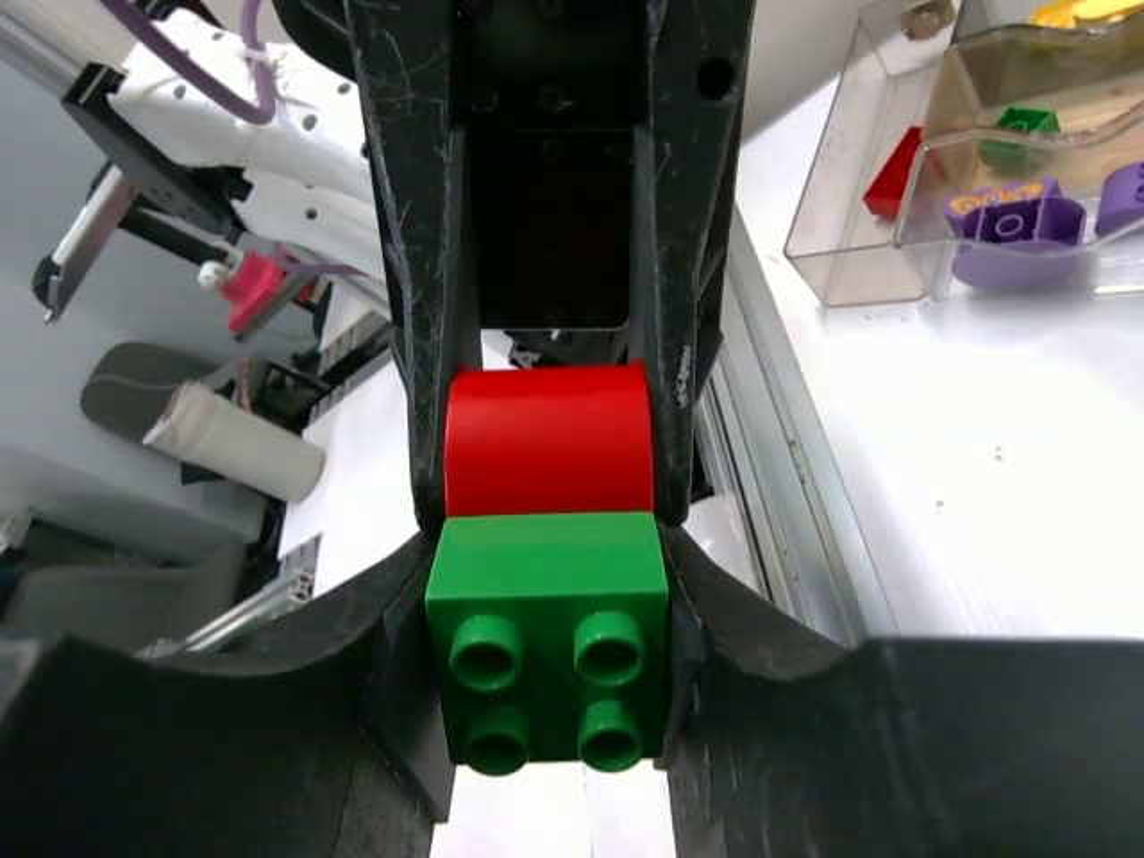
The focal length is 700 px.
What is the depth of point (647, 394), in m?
0.12
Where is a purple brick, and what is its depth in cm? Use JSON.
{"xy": [1118, 213], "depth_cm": 37.4}
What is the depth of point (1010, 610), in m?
0.34
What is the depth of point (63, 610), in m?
1.80
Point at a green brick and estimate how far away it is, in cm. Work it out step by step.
Position in the image: (546, 606)
Opposite edges: (544, 515), (552, 759)
Span in pixels = √((552 − 544)² + (759 − 515)²) = 244 px
Actual span ≈ 3.4 cm
Distance = focal length × actual span ÷ span in pixels = 700 × 3.4 ÷ 244 = 9.8 cm
